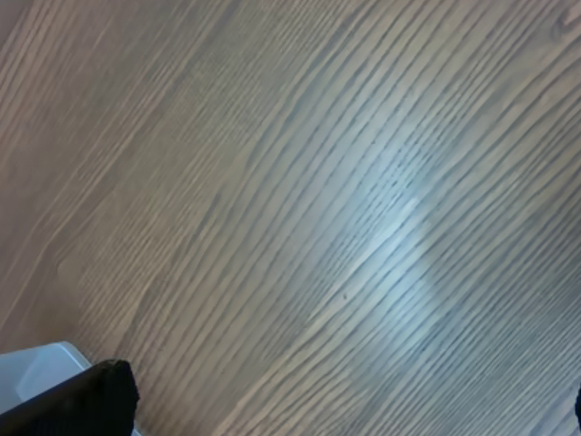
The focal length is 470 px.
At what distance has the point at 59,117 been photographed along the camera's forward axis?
0.44 meters

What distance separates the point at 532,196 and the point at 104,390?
285 mm

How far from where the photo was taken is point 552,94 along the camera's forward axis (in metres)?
0.29

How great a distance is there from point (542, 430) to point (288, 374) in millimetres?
186

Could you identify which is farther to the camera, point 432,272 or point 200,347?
point 200,347

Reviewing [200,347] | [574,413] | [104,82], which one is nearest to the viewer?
[574,413]

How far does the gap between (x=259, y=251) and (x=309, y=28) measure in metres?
0.17

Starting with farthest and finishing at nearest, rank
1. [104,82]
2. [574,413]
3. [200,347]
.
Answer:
[104,82] → [200,347] → [574,413]

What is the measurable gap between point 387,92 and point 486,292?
0.515 feet

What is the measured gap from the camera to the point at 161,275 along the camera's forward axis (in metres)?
0.41

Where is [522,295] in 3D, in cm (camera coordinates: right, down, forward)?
(15.7, 5.3, 29.8)

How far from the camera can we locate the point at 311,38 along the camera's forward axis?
13.71 inches

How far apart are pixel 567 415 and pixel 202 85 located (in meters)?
0.36

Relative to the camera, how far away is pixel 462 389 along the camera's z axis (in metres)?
0.32

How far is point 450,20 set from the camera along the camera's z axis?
0.31 metres

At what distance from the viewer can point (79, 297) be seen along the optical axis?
1.441ft

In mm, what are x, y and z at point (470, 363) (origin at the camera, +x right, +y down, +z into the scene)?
(126, 102, 312)

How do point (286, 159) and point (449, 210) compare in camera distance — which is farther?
point (286, 159)

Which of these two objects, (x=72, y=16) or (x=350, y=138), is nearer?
(x=350, y=138)

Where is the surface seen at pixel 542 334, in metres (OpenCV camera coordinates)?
(0.169, 0.078, 0.293)

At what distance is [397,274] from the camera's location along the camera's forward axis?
0.33m

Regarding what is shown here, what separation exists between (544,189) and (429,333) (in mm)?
127

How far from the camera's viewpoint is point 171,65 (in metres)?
0.40
